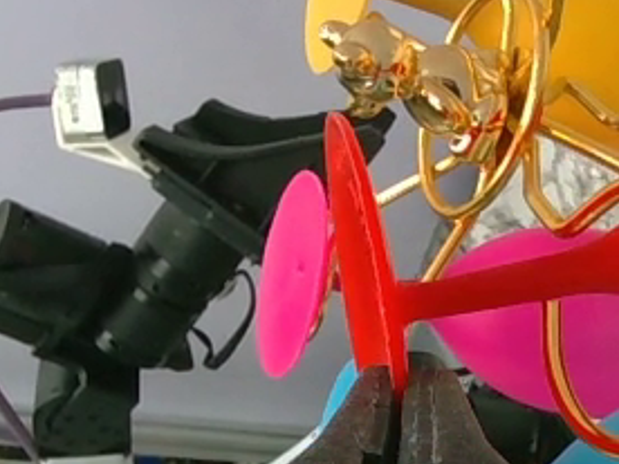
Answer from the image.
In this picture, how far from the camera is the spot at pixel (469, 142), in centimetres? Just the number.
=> 23.0
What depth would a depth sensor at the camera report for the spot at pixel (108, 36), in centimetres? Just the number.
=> 77.0
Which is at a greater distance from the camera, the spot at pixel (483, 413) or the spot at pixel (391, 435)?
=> spot at pixel (483, 413)
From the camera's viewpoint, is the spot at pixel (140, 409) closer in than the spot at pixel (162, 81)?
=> Nope.
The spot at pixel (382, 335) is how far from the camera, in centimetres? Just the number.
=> 16.2
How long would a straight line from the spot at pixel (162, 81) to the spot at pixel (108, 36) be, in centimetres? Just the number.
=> 5.7
